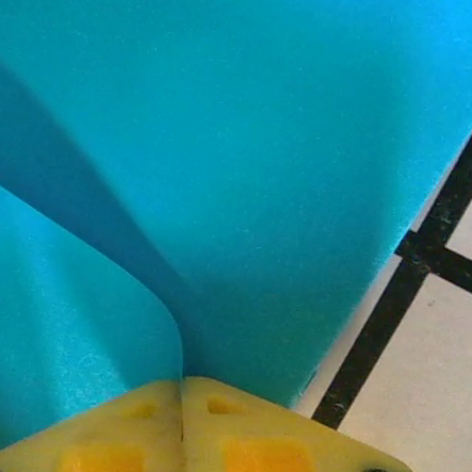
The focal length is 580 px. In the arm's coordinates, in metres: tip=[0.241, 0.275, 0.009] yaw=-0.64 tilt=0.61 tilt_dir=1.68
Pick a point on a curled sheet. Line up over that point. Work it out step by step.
Curled sheet: pixel (186, 76)
Where the gripper would land: (186, 405)
Offset right in the image ≈ 0.003 m
Offset up in the image ≈ 0.053 m
Image right, in the arm's axes = (cos(yaw), sin(yaw)) = (cos(-0.64), sin(-0.64)) = (0.802, -0.597)
Image up, in the arm's axes = (-sin(yaw), cos(yaw)) = (0.597, 0.802)
Move = offset right · image right + offset up · image up = 0.003 · (0.802, -0.597) + 0.053 · (0.597, 0.802) = (0.034, 0.041) m
Goal = tip + move = (0.241, 0.275) + (0.034, 0.041) = (0.275, 0.316) m
Distance to move = √(0.034² + 0.041²) = 0.053 m
Lined up before moving (within 0.02 m)? 0.053 ≥ 0.02, so no
